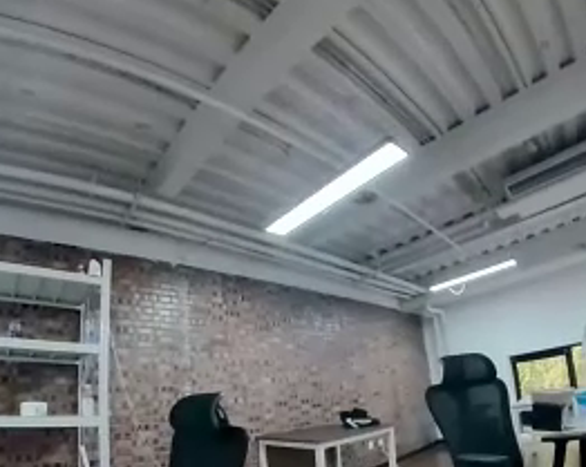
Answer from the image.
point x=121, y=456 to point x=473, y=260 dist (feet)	15
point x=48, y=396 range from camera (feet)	5
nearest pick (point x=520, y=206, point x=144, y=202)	point x=144, y=202
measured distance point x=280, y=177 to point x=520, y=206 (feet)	7
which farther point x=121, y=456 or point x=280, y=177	point x=280, y=177
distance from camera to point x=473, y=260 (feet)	15
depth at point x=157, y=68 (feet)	6
